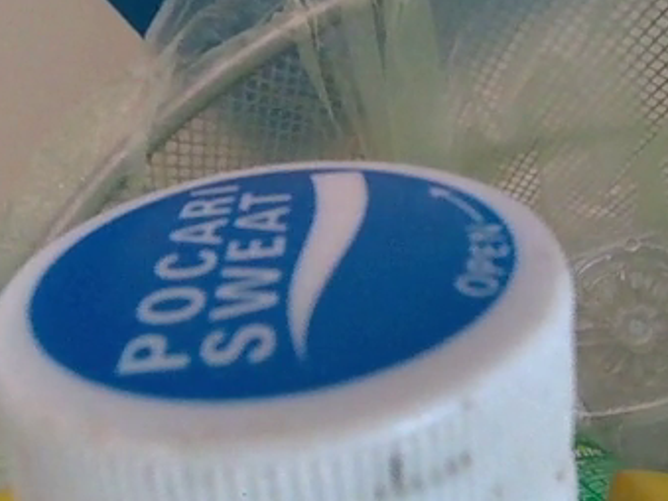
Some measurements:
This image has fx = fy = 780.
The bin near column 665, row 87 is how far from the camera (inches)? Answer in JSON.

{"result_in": 7.2}

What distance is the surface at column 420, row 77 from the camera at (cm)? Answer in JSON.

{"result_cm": 19.2}

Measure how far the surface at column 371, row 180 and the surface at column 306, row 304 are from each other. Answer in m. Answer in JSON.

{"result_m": 0.026}

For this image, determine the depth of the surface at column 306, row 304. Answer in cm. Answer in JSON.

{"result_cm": 6.1}

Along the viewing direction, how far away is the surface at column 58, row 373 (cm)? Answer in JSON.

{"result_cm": 5.7}

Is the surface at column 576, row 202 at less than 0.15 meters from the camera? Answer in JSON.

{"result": false}

